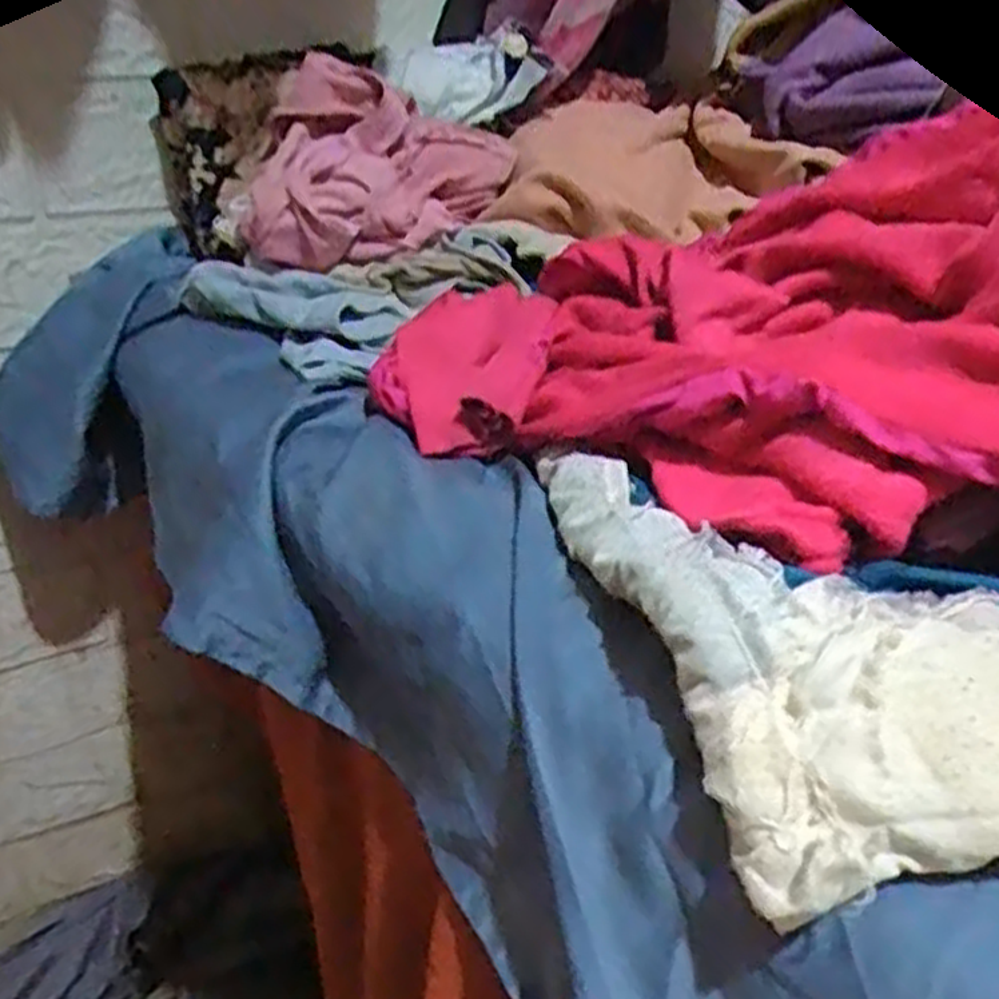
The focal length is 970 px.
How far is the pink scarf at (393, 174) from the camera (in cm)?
57.4
